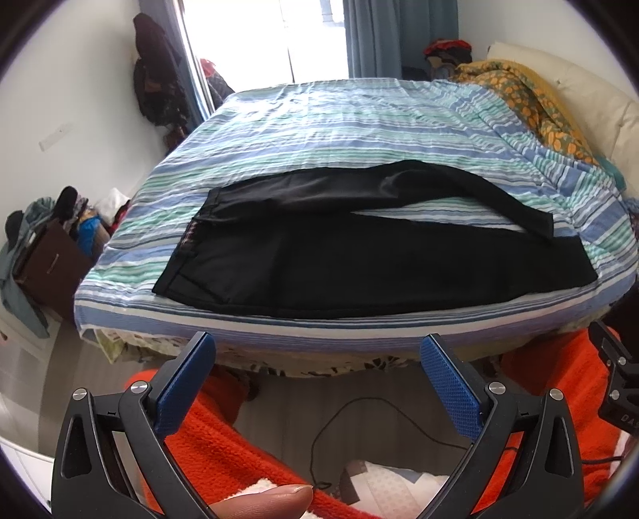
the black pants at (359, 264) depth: 377 millimeters
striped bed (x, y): (359, 120)
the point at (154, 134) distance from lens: 1956 millimeters
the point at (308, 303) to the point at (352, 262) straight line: 97 millimeters
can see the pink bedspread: No
